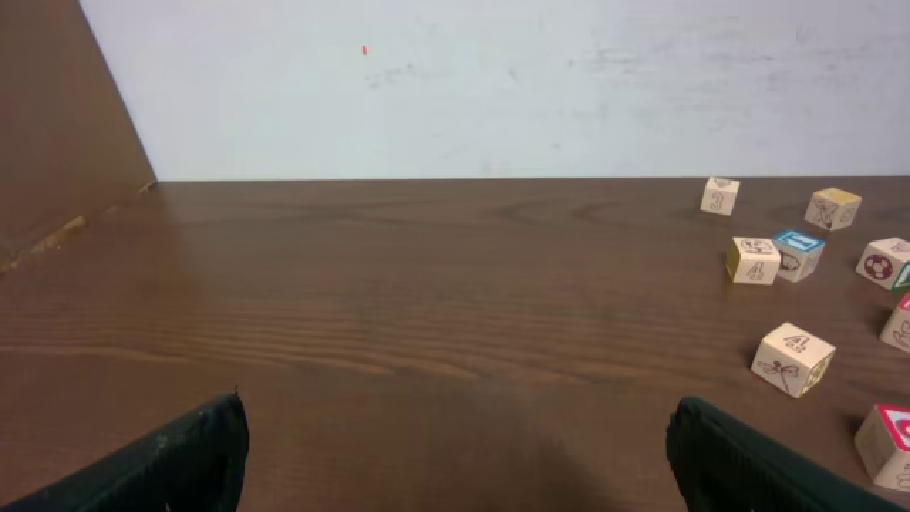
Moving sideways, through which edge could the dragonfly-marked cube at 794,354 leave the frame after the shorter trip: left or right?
right
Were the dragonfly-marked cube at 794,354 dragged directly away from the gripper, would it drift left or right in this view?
right
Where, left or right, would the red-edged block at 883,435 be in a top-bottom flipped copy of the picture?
right
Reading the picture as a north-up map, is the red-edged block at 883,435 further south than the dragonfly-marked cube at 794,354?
yes
